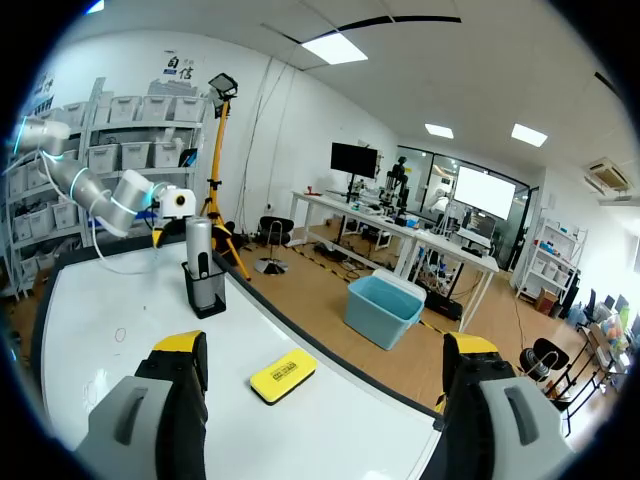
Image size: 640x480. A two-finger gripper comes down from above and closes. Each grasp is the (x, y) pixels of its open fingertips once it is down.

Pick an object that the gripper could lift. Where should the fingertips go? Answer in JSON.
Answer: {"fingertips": [[264, 365], [304, 395]]}

